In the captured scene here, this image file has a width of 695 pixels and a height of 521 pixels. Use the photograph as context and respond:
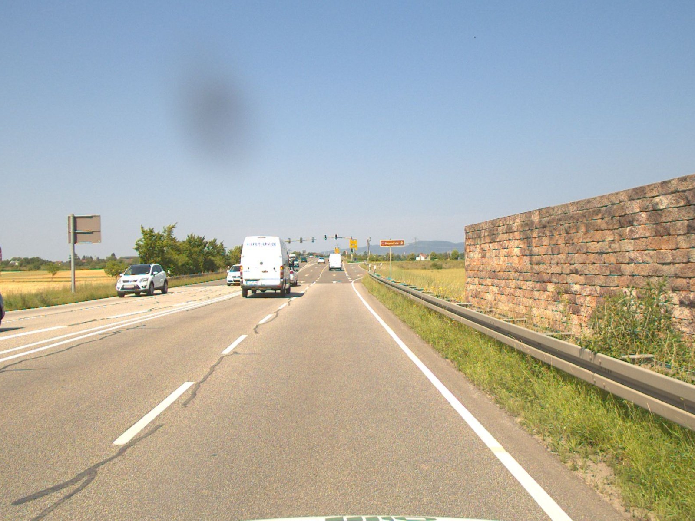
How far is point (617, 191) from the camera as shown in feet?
31.3

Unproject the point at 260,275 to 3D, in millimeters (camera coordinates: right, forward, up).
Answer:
(-3745, 30276, -604)

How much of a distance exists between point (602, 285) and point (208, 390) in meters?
5.70

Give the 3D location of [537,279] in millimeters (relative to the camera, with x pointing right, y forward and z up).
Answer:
(3439, 12674, -334)

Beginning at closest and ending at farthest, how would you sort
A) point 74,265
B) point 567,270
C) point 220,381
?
point 220,381 → point 567,270 → point 74,265

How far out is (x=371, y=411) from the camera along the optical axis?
7304mm

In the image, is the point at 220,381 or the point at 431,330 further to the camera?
the point at 431,330

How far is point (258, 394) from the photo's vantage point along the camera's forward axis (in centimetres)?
832

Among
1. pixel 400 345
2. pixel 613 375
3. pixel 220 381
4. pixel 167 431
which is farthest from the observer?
pixel 400 345

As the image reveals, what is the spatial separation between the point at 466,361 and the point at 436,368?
0.46 meters

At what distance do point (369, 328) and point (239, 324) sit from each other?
11.0ft

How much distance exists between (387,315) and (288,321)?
361 cm

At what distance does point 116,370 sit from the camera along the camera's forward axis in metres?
10.2

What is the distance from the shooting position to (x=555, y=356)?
7.38 metres

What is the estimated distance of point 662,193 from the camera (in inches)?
330

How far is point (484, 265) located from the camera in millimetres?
16385

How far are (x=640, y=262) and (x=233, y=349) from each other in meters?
6.99

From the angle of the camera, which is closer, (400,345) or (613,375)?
(613,375)

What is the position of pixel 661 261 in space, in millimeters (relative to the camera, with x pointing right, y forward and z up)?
(3786, 8472, -14)

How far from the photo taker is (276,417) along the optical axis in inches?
278

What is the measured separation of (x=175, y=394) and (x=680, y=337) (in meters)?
5.44

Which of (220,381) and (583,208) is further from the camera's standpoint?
(583,208)

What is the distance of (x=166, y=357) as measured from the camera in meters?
11.5
